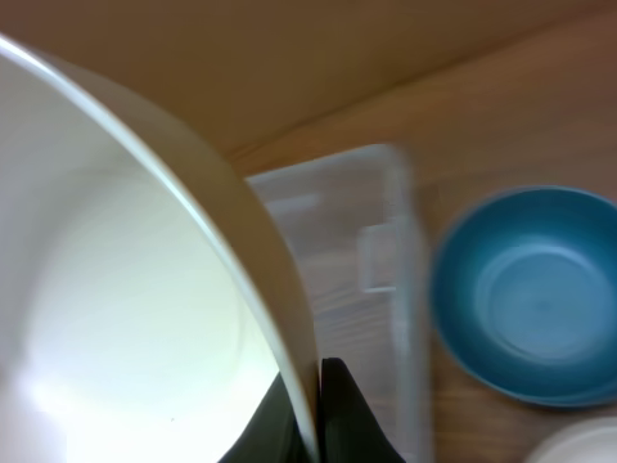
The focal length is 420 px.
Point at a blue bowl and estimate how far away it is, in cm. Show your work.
Position in the image: (552, 284)
Edge pixels: (552, 187), (552, 405)
Span in the image = 405 - 187 = 218 px
Actual span ≈ 17.0 cm
Depth = focal length * actual span / span in the image = 420 * 17.0 / 218 = 32.8 cm
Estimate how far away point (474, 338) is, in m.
0.371
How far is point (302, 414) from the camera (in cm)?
6.6
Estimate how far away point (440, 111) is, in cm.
49.7
